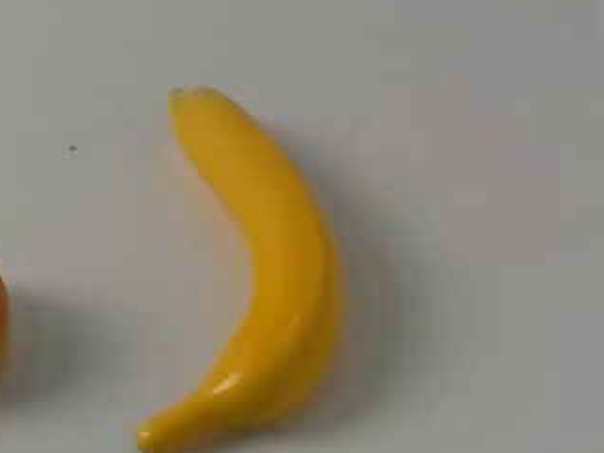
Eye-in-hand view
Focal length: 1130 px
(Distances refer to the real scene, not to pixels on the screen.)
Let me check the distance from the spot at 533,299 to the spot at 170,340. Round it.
Approx. 0.15 m

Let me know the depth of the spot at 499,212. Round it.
Approx. 0.52 m

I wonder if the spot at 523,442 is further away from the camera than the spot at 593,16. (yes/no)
No

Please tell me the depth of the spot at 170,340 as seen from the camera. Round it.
Approx. 0.46 m

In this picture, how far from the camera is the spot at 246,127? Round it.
Approx. 0.52 m

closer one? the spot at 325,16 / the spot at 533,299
The spot at 533,299

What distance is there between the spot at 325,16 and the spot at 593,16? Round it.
Approx. 0.14 m

